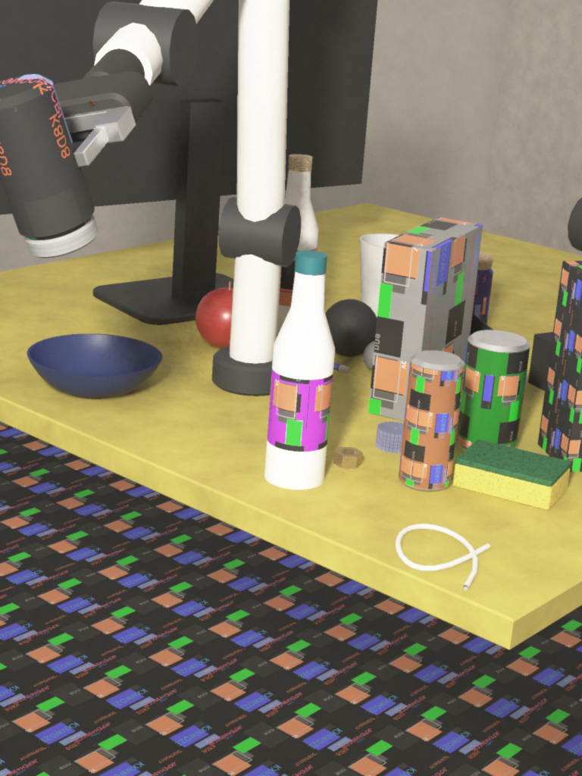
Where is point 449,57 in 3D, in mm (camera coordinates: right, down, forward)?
(639, -1337, 5873)

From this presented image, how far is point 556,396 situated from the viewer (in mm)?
1543

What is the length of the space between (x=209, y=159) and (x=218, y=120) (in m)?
0.05

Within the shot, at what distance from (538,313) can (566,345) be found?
0.58 m

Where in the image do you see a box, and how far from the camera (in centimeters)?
[422, 304], 158.3 centimeters

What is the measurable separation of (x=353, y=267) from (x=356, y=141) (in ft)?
0.74

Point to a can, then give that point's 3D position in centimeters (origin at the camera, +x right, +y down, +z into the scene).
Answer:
(492, 388), at (21.2, 0.0, 152.6)

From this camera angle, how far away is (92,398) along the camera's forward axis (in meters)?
1.63

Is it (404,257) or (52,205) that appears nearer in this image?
(52,205)

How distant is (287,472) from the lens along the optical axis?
1426mm

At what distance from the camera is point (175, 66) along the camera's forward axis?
4.333 ft

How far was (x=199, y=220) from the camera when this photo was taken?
1959mm

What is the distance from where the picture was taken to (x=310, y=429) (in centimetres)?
141.2

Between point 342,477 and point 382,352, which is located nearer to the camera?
point 342,477

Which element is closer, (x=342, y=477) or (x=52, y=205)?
(x=52, y=205)

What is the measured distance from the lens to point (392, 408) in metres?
1.64

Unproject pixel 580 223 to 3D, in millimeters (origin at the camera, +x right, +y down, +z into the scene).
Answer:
(377, -214, 1894)

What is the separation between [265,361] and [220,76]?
46.7cm

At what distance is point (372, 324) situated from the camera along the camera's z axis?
180.9cm
